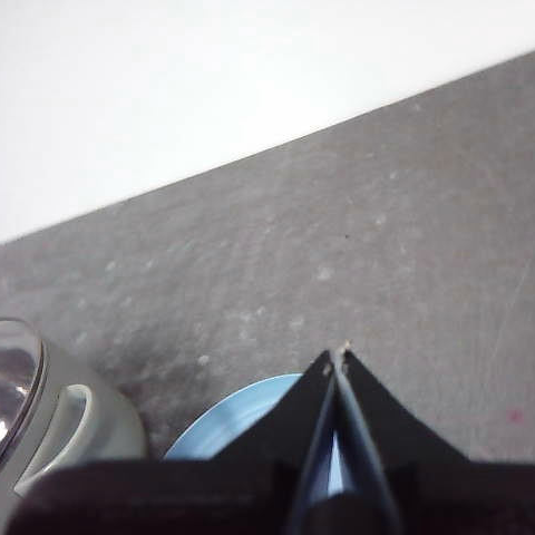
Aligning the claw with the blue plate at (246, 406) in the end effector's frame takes 7.2 centimeters to the left and 18.1 centimeters down.
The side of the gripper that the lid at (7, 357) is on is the left.
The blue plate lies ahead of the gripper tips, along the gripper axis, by 22.4 centimeters.
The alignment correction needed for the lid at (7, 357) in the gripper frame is 26.7 centimeters to the left and 14.5 centimeters down.
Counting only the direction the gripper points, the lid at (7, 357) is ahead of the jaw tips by 24.0 centimeters.
